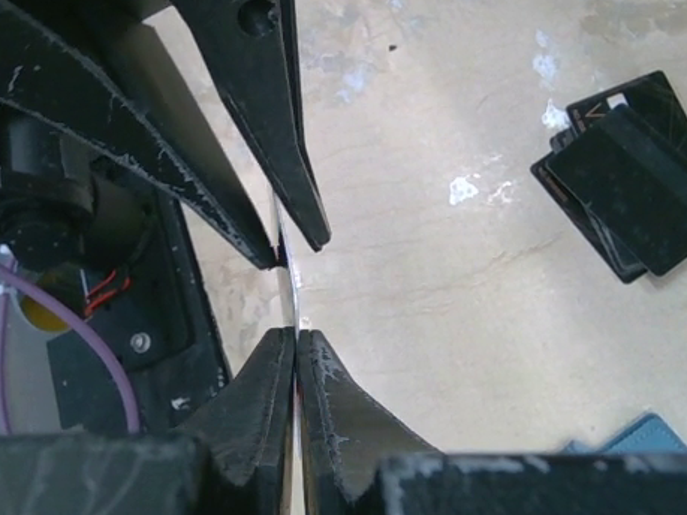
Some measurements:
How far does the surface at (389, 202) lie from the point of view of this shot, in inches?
16.1 inches.
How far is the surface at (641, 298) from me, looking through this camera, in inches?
13.7 inches.
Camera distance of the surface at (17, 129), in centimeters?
33.4 centimeters.
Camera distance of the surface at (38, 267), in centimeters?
38.1 centimeters.
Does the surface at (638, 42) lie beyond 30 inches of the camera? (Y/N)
N.
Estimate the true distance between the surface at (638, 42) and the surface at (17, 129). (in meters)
0.352 meters.
